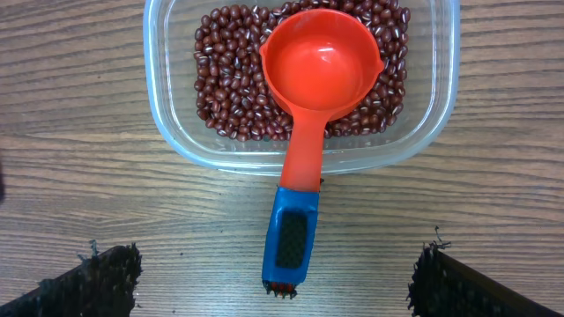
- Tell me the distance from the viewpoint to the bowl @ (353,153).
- 15.1 cm from the camera.
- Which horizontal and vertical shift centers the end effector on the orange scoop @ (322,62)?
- About 2.5 cm to the right and 5.1 cm up.
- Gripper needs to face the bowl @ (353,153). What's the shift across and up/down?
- 3.9 cm to the right and 1.0 cm up to line up with the bowl @ (353,153).
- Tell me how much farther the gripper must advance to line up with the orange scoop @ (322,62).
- Around 11.2 cm to go.
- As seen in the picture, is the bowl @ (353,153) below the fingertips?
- No.
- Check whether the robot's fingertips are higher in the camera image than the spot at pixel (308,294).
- Yes.
